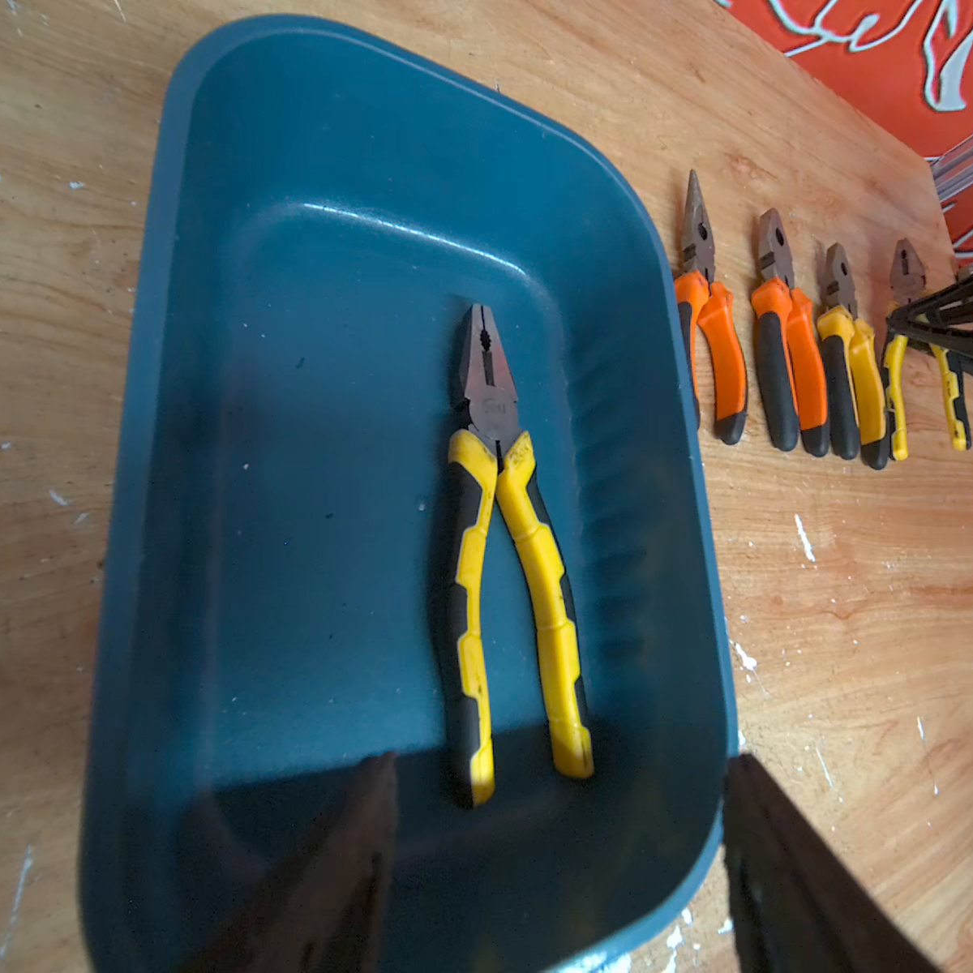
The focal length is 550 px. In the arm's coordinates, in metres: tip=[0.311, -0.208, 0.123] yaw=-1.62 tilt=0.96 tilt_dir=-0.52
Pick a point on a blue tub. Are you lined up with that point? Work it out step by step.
Blue tub: pixel (367, 197)
Where the gripper would land if it went straight down: (378, 735)
Error right in the image ≈ -0.028 m
Error up in the image ≈ 0.181 m
Image right, in the arm's axes = (cos(yaw), sin(yaw)) = (cos(-1.62), sin(-1.62)) = (-0.049, -0.999)
Image up, in the arm's axes = (-sin(yaw), cos(yaw)) = (0.999, -0.049)
Move = error right × image right + error up × image up = -0.028 × (-0.049, -0.999) + 0.181 × (0.999, -0.049) = (0.182, 0.019) m
Target = tip + move = (0.311, -0.208) + (0.182, 0.019) = (0.493, -0.189) m
Distance to move = √(0.182² + 0.019²) = 0.183 m
Lined up (within 0.02 m)? 0.183 ≥ 0.02, so no
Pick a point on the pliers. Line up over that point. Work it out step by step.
Pliers: pixel (702, 295)
Where the gripper would land if it went straight down: (378, 735)
Error right in the image ≈ 0.152 m
Error up in the image ≈ 0.205 m
Image right, in the arm's axes = (cos(yaw), sin(yaw)) = (cos(-1.62), sin(-1.62)) = (-0.049, -0.999)
Image up, in the arm's axes = (-sin(yaw), cos(yaw)) = (0.999, -0.049)
Move = error right × image right + error up × image up = 0.152 × (-0.049, -0.999) + 0.205 × (0.999, -0.049) = (0.197, -0.162) m
Target = tip + move = (0.311, -0.208) + (0.197, -0.162) = (0.508, -0.370) m
Distance to move = √(0.197² + (-0.162)²) = 0.255 m
Lined up to begin with (within 0.02 m)? 0.255 ≥ 0.02, so no
